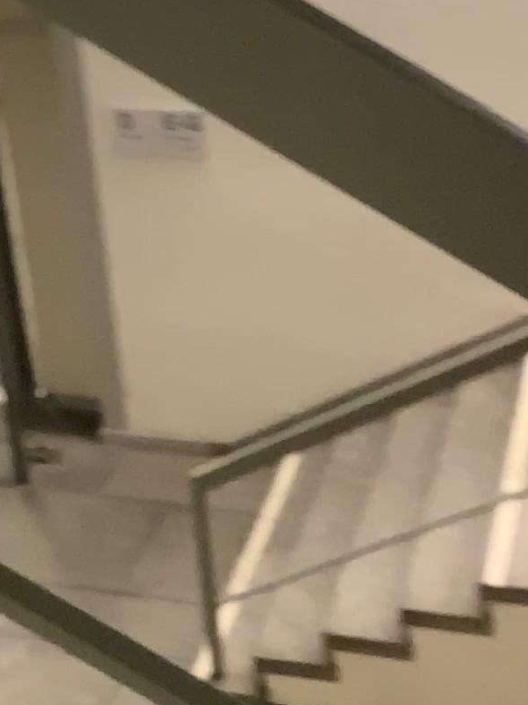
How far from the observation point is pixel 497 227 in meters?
0.85

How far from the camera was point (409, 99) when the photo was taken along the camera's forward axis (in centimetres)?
83

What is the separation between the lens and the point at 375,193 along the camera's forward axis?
0.88 meters

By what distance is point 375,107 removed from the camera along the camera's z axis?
833 millimetres
